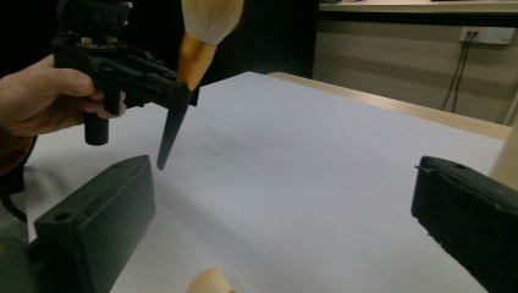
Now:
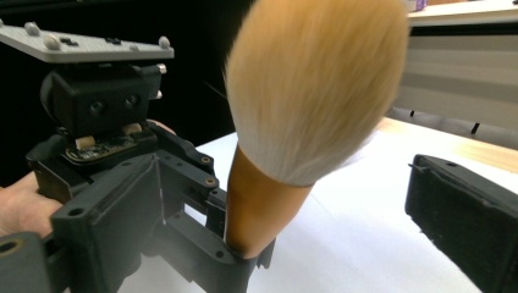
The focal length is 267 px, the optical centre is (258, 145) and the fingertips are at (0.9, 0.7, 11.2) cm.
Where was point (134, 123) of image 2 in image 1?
[113, 37]
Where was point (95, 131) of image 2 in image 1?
[93, 35]
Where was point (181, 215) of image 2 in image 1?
[151, 76]
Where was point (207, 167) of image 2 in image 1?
[161, 64]
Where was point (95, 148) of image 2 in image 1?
[93, 44]
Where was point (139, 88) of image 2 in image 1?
[121, 11]
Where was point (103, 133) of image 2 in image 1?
[96, 37]
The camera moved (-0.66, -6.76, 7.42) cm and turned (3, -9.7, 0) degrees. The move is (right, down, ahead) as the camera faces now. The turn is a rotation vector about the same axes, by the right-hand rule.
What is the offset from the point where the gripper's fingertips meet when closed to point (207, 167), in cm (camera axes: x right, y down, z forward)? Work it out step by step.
Match in image 1: (161, 64)
Lens distortion: small
With the camera's turn undone = (161, 64) rotated by (-3, 9.7, 0) degrees = (211, 82)
Parallax in y = 82 − 167 = -85 px
Pixels from centre = 82 − 145 = -63 px
Depth = (focal length × move down − pixels from centre × move ahead) / parallax = (267 × (-6.76) − (-63) × 7.42) / (-85) = (-1804.92 − (-467.46)) / (-85) = -1337.46 / (-85) = 15.7 cm
Right of the camera = (x − centre x) × depth / focal length = (207 − 258) × 15.7 / 267 = -3.0 cm
Down from the camera = (y − centre y) × depth / focal length = (167 − 145) × 15.7 / 267 = 1.3 cm
Offset = (right, down, depth) − fingertips = (-3.0, 1.3, 15.7) − (0.9, 0.7, 11.2) = (-3.9, 0.6, 4.5) cm
Is that point where the fingertips would close? no
